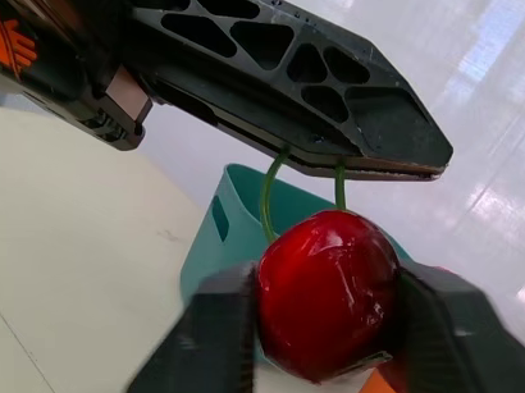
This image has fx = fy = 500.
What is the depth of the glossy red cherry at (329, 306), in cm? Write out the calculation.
Actual size ~ 3.1 cm
Opposite edges: (329, 210), (329, 379)
Apparent size = 379 - 210 = 169 px
Depth = focal length * actual size / apparent size = 500 * 3.1 / 169 = 9.2 cm
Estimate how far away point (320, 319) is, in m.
0.09
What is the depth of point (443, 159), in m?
0.11
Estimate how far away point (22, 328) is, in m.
0.39
